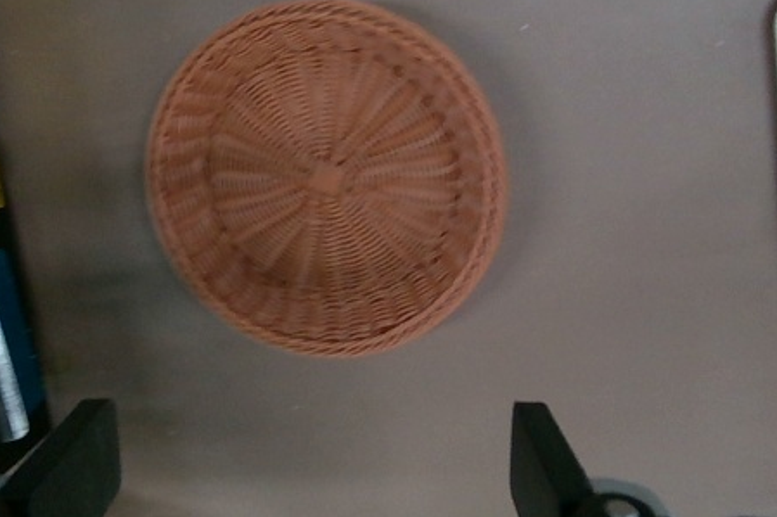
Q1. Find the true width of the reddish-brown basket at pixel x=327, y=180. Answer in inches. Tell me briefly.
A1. About 11.5 inches, judging by the image.

